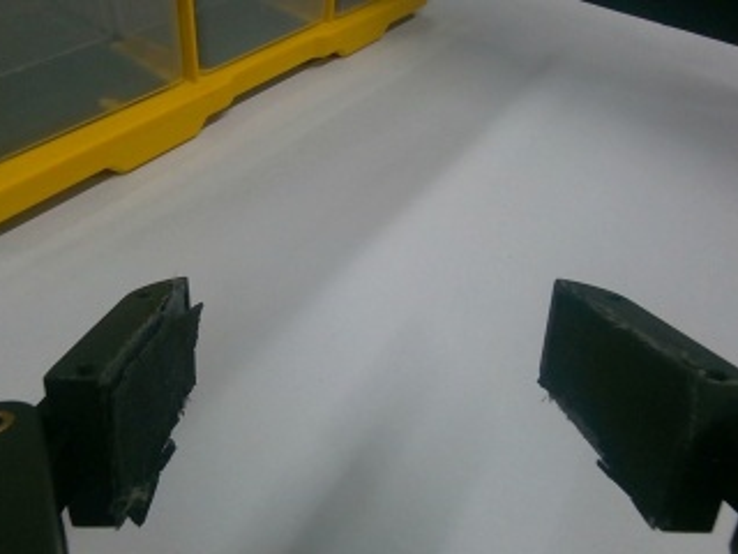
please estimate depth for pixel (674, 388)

7.5 centimeters.

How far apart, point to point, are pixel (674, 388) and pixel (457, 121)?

27.6 centimeters.

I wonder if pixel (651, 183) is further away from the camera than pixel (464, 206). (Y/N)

Y.

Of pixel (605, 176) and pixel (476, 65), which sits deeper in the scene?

Pixel (476, 65).

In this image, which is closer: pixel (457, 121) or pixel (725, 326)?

Pixel (725, 326).

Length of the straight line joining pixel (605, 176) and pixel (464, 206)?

10.0 centimeters.

